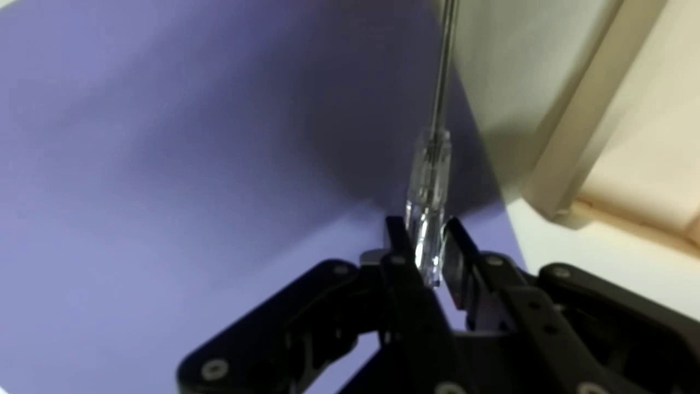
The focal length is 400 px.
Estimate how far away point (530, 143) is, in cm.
16.8
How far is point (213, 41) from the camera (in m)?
0.147
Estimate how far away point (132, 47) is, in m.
0.146
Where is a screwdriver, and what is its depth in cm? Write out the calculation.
Pixel: (433, 159)
Edges: (418, 141), (451, 144)
Span in pixels = sqrt((451 - 418)**2 + (144 - 141)**2) = 33 px
Actual span ~ 1.3 cm
Distance = focal length * actual span / span in pixels = 400 * 1.3 / 33 = 15.8 cm
